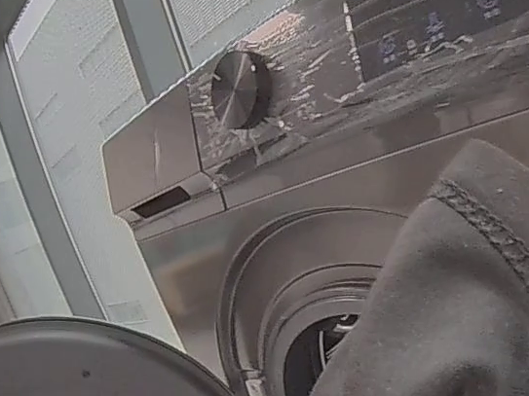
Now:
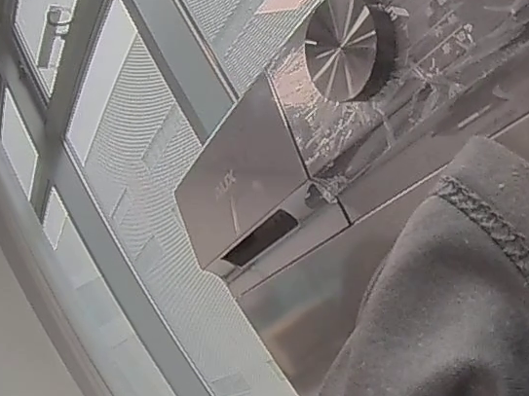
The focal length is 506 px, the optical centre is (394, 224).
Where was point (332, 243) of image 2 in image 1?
[216, 218]
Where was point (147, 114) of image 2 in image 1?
[89, 27]
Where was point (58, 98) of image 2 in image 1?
[8, 0]
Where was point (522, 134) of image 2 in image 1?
[336, 183]
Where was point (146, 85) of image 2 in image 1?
[94, 0]
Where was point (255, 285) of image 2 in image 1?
[154, 235]
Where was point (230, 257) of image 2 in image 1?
[138, 210]
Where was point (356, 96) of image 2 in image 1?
[239, 126]
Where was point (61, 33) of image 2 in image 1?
out of view
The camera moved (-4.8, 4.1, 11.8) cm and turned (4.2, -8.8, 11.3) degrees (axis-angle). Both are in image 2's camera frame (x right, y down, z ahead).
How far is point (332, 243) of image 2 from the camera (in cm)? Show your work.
In image 1: (216, 218)
Lens distortion: too large to triangulate
Depth by eye ~ 34.7 cm
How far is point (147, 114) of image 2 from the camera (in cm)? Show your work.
In image 1: (89, 27)
Lens distortion: too large to triangulate
Depth by eye ~ 179.4 cm
